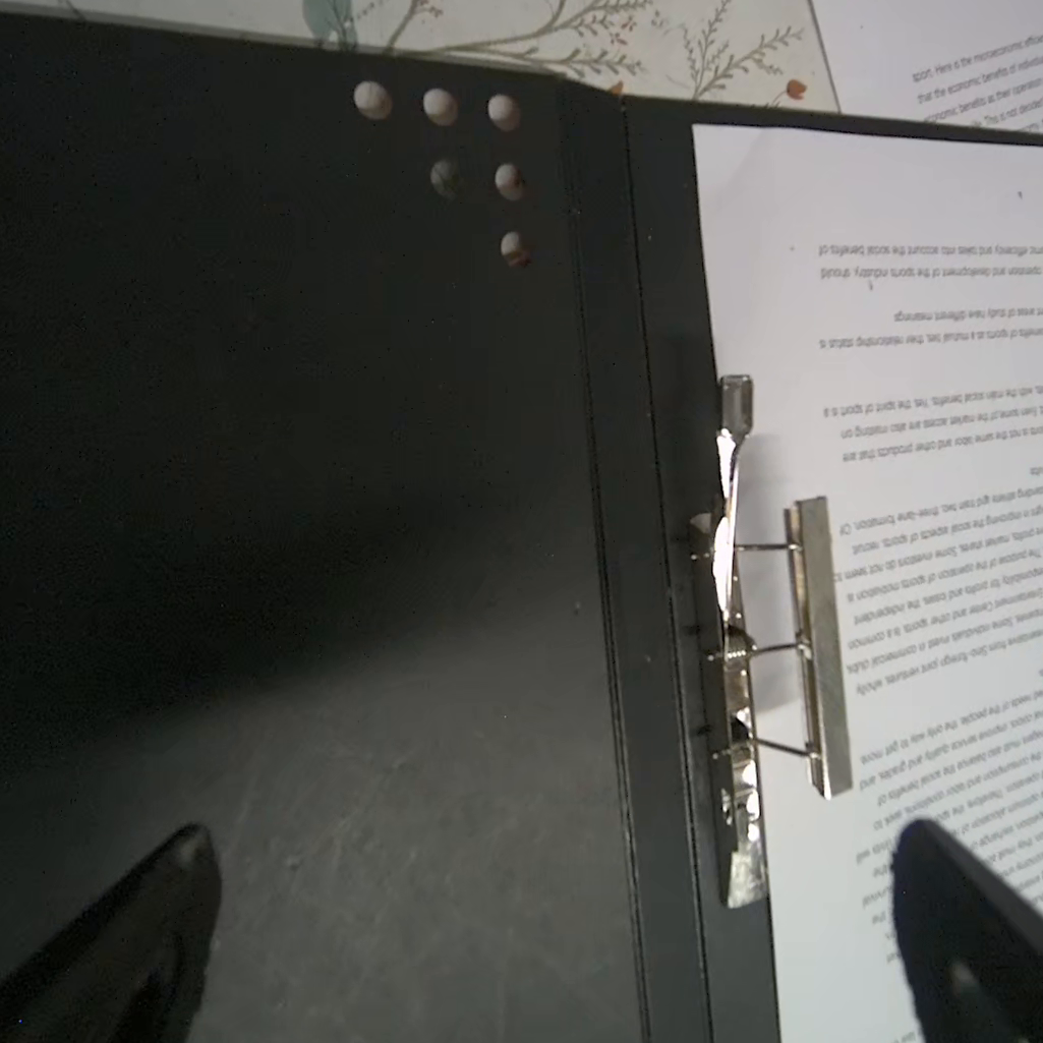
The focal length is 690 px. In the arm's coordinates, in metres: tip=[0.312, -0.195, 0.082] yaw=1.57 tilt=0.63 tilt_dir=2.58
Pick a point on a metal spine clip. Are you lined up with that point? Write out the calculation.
Metal spine clip: pixel (808, 518)
Spot straight below the gripper: (443, 728)
Gap right in the image ≈ 0.083 m
Gap up in the image ≈ 0.043 m
Image right, in the arm's axes = (cos(yaw), sin(yaw)) = (cos(1.57), sin(1.57)) = (0.001, 1.000)
Image up, in the arm's axes = (-sin(yaw), cos(yaw)) = (-1.000, 0.001)
Move = gap right × image right + gap up × image up = 0.083 × (0.001, 1.000) + 0.043 × (-1.000, 0.001) = (-0.043, 0.083) m
Target = tip + move = (0.312, -0.195) + (-0.043, 0.083) = (0.269, -0.112) m
Length of the move = √((-0.043)² + 0.083²) = 0.093 m
Lined up (within 0.02 m)? 0.093 ≥ 0.02, so no
